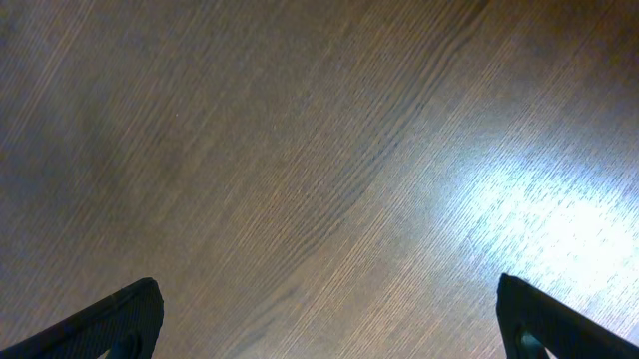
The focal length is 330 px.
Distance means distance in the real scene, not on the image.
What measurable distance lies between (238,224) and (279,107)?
0.11 meters

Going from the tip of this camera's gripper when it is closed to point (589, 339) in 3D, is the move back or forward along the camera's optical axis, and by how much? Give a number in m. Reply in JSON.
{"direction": "back", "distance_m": 0.032}

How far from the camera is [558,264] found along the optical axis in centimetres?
29.6

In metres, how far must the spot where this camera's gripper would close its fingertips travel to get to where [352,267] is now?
0.21

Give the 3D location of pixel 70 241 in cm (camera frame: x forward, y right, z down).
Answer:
(28.7, -22.0, 5.7)

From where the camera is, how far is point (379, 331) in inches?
11.79

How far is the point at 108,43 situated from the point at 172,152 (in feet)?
0.34

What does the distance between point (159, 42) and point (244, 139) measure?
0.352ft

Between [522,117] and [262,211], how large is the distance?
24.4 cm

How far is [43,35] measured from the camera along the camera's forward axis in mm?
269

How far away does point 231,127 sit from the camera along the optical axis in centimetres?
27.9

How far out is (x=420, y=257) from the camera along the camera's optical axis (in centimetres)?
29.3

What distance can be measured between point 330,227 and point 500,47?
0.21m

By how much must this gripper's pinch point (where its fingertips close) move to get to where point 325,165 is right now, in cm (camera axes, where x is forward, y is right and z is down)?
(18.9, 0.8, -4.6)

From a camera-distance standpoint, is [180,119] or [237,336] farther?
[237,336]

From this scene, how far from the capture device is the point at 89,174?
0.922 feet

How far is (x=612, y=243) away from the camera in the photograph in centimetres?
29.5

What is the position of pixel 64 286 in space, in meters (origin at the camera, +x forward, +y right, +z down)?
(0.291, -0.229, 0.099)

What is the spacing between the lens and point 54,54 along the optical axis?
0.27 m

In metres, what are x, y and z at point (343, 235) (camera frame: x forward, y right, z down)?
(0.290, 0.024, 0.052)

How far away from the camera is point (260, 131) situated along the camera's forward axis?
0.28 metres

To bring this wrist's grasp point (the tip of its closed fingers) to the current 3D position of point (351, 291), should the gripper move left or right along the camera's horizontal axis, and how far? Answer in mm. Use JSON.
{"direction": "right", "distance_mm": 32}

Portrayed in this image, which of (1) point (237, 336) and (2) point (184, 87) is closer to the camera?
(2) point (184, 87)

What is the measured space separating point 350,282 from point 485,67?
22.3 cm
